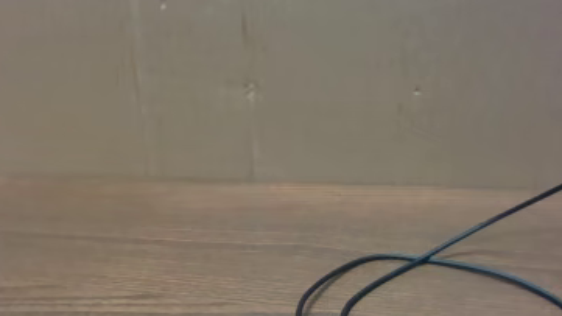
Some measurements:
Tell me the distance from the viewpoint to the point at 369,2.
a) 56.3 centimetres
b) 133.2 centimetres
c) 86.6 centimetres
a
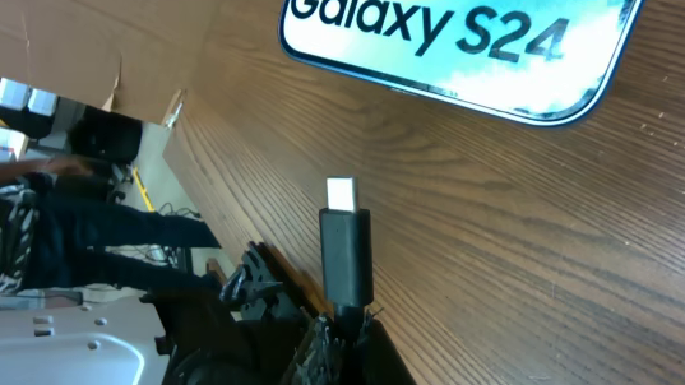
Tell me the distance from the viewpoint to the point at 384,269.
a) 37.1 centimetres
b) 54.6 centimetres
a
